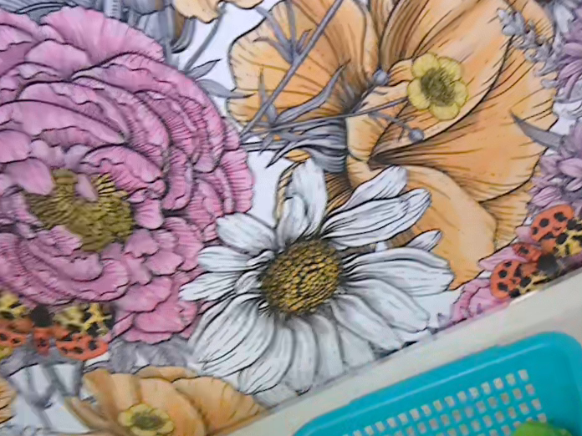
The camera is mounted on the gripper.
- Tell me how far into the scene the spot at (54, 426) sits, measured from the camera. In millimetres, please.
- 816 millimetres.
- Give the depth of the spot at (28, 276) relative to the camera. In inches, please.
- 27.8 inches.
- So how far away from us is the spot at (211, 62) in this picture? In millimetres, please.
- 556 millimetres.
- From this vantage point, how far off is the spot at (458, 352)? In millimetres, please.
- 605 millimetres.
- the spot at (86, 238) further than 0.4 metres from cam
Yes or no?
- Yes.
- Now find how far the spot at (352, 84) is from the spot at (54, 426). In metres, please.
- 0.558 metres.
